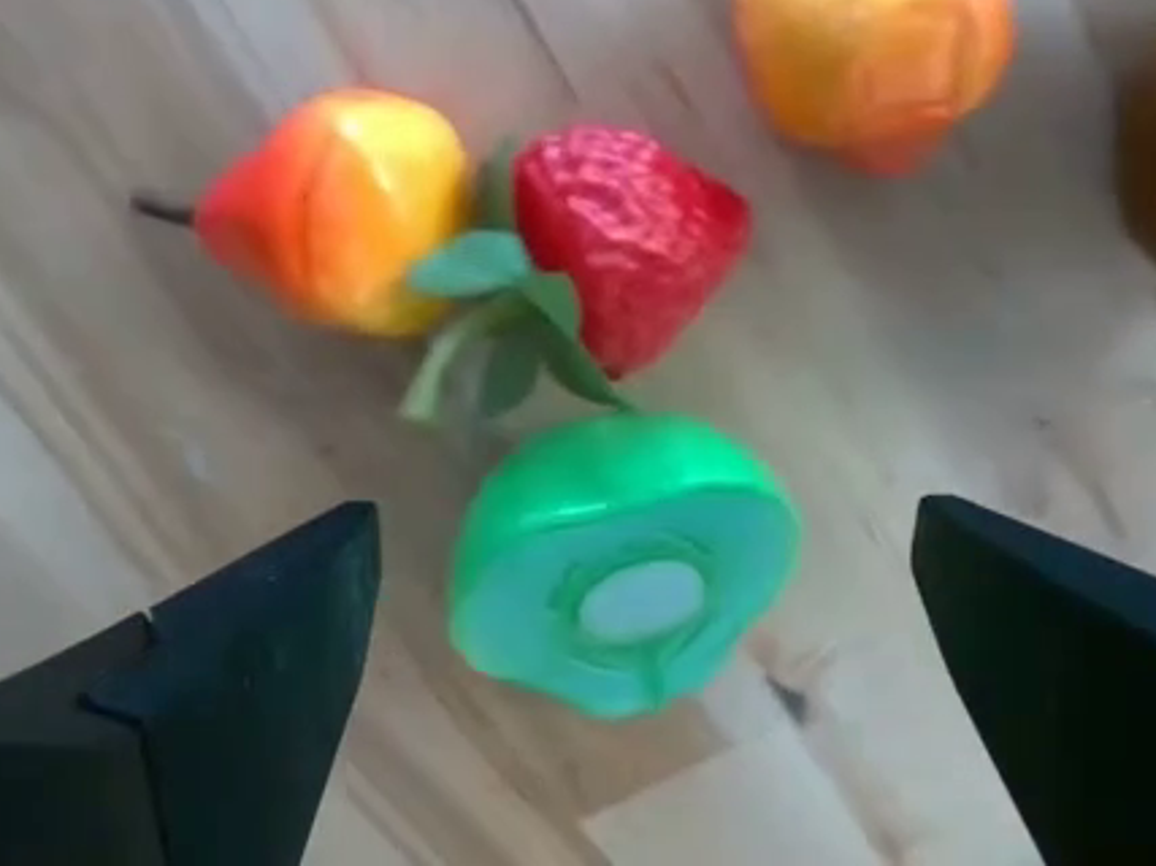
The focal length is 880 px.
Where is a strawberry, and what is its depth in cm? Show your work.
Location: (626, 239)
Opposite edges: (574, 125), (694, 320)
Size in pixels = sqrt((694 - 574)^2 + (320 - 125)^2) = 229 px
Real size ≈ 2.8 cm
Depth = focal length * real size / size in pixels = 880 * 2.8 / 229 = 10.8 cm
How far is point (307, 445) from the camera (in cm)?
13.9
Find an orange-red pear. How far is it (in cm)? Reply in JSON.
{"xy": [334, 204], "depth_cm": 9.8}
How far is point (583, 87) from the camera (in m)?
0.12
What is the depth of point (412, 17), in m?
0.12
